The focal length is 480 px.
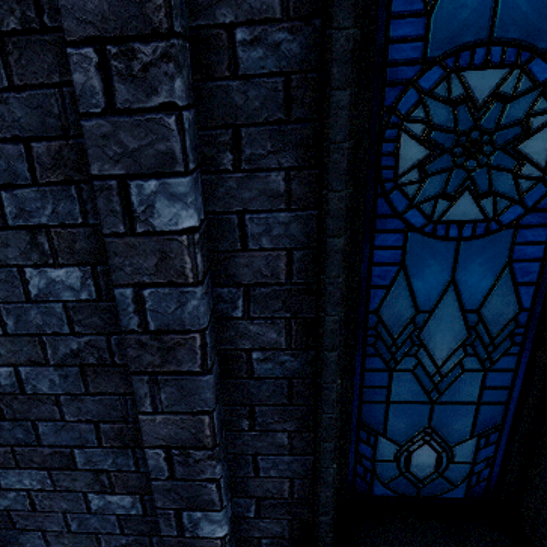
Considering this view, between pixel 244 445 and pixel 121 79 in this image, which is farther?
pixel 244 445

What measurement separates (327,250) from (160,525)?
196 cm

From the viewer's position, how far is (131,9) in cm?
183

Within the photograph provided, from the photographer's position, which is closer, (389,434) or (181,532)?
(181,532)

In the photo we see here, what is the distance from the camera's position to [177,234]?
6.92 feet

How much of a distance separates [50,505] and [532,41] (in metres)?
3.57

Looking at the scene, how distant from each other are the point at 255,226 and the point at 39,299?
1127mm

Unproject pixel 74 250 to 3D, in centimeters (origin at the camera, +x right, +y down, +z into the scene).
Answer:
(-94, -10, 222)

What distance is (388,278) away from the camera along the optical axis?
271 centimetres

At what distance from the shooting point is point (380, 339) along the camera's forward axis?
2.84 metres

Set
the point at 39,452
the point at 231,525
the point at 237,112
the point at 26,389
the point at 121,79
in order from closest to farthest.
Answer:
the point at 121,79
the point at 237,112
the point at 26,389
the point at 39,452
the point at 231,525

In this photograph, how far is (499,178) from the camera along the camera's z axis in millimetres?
2518

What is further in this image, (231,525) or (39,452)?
(231,525)

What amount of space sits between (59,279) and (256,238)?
980 mm

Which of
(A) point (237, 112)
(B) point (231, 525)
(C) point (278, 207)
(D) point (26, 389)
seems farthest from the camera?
(B) point (231, 525)

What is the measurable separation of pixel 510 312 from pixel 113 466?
2424 millimetres

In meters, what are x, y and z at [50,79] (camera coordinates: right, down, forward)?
(-0.90, -0.76, 1.97)

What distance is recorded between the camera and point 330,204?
2.21 m

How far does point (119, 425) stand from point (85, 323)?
2.15ft

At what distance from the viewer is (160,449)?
2.55 metres

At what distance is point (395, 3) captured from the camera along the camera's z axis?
228cm

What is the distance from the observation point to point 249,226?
2.38 metres

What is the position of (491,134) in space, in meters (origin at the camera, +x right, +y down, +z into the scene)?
(1.00, -0.62, 2.45)
